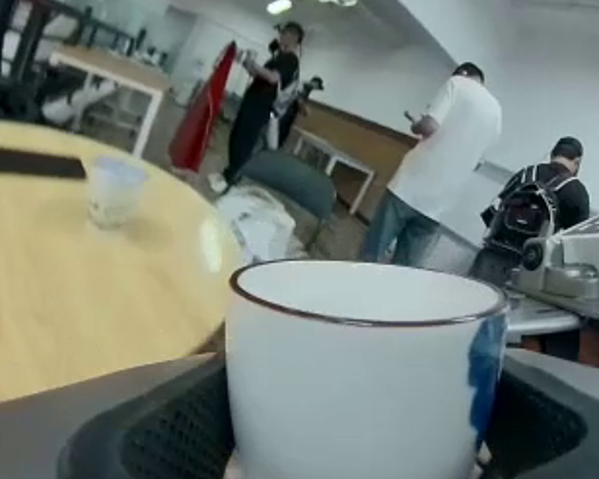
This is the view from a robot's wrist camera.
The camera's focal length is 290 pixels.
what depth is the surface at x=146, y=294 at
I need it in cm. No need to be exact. 32 cm
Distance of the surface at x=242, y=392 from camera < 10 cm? Yes
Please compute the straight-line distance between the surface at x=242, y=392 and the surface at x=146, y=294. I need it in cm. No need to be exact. 29 cm
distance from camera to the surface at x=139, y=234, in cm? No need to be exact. 40 cm
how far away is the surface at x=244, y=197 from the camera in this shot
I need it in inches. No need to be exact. 44 in
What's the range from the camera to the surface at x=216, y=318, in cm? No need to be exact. 33 cm
